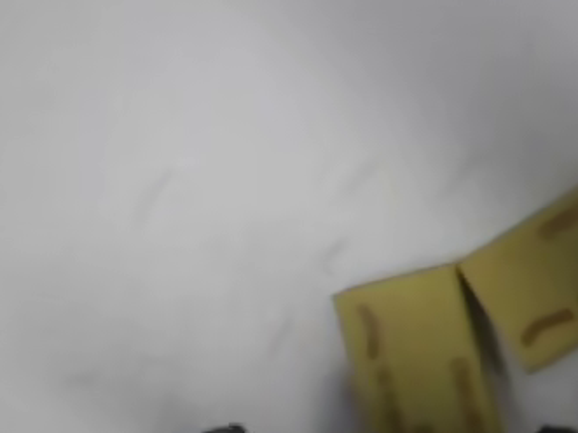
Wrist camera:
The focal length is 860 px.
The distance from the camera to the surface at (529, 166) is 14.2 centimetres.
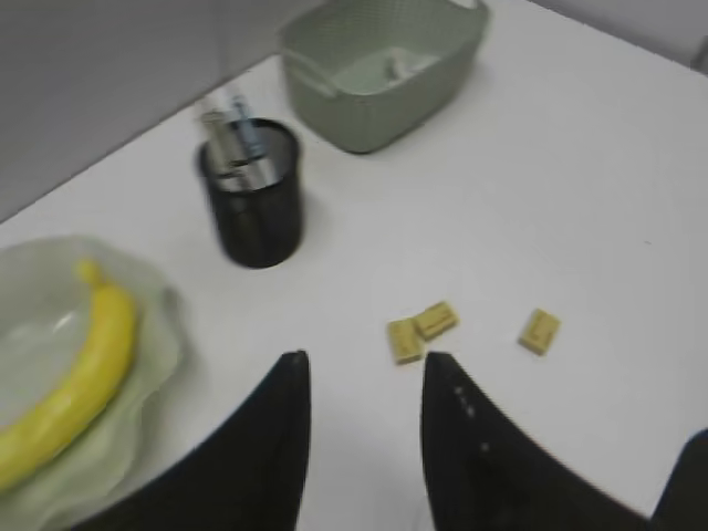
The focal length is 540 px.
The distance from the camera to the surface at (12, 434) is 35.5 centimetres.
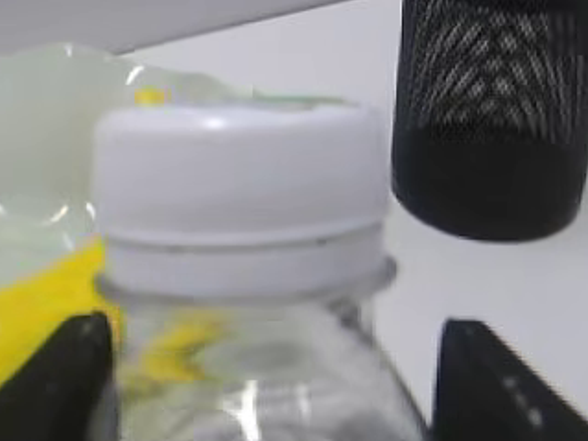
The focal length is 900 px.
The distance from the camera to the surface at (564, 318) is 31.7 centimetres.
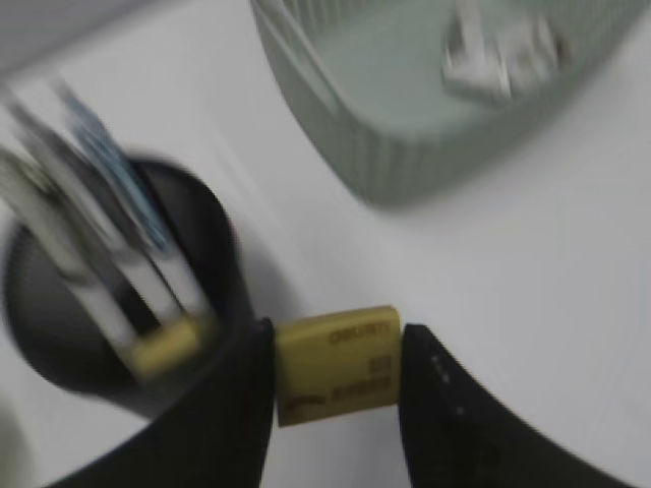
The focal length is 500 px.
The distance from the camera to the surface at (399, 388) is 11.4 centimetres.
